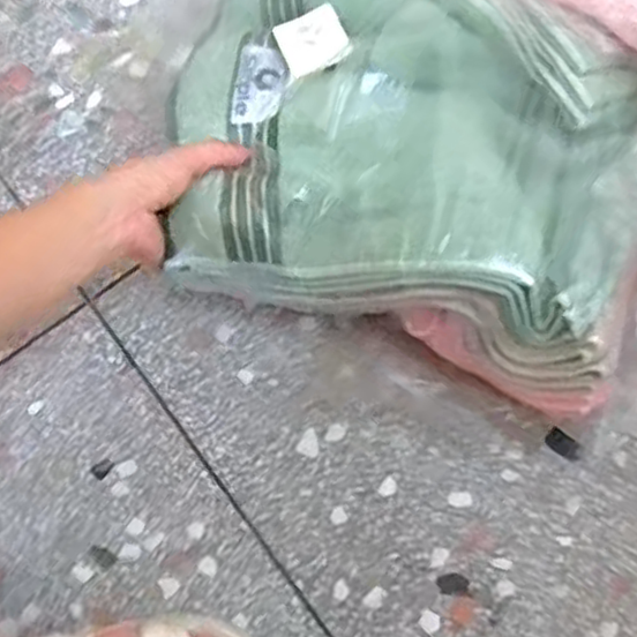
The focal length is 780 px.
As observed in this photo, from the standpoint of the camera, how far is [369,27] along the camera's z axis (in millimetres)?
609

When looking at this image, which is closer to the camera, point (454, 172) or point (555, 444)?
point (454, 172)

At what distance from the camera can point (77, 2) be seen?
79.7 centimetres

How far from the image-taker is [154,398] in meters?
0.663

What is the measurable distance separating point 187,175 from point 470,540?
0.351 m

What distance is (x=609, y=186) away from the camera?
1.734ft

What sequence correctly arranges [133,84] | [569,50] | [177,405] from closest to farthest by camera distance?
1. [569,50]
2. [177,405]
3. [133,84]

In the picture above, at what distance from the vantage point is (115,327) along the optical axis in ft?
2.245

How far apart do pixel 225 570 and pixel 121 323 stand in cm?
22.8

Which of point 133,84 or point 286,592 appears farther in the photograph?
point 133,84

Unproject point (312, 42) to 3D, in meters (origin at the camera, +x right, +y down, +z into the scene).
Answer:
(-0.004, -0.212, 0.624)

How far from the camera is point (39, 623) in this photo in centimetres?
60.9

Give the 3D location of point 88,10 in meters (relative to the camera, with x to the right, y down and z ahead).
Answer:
(-0.221, -0.294, 0.791)

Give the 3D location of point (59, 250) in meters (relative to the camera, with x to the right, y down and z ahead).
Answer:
(-0.159, -0.040, 0.495)

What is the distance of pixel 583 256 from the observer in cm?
54.2

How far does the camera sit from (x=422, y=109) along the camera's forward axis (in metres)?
0.575

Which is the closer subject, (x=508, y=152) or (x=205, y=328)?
(x=508, y=152)

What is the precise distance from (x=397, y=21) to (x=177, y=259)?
24.3 cm

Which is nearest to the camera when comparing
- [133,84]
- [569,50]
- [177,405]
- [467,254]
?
[467,254]

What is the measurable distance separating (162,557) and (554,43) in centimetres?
49.7

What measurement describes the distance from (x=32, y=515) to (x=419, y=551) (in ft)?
1.034

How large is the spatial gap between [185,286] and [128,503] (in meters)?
0.191

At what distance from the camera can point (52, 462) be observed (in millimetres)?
653
